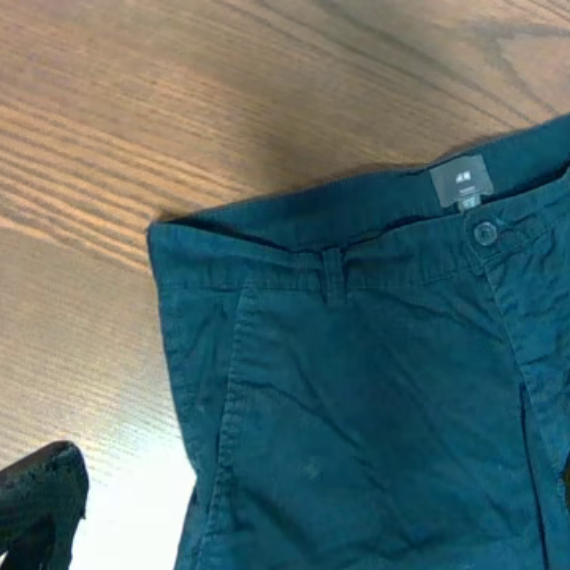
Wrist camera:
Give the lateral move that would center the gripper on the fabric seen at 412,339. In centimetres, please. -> 5.8 centimetres to the right
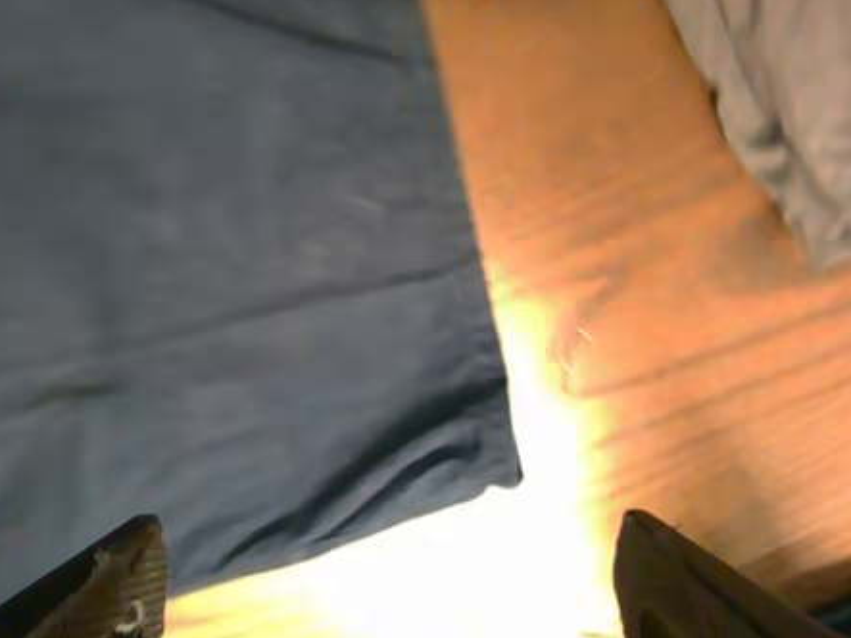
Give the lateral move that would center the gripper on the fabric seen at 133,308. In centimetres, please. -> 10.3 centimetres to the left
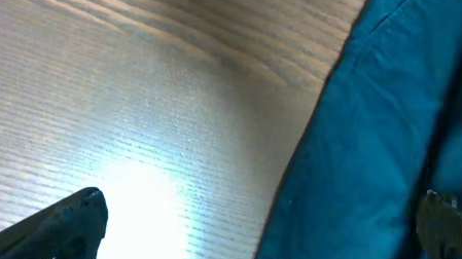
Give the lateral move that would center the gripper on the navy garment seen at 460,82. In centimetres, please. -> 19.1 centimetres to the right
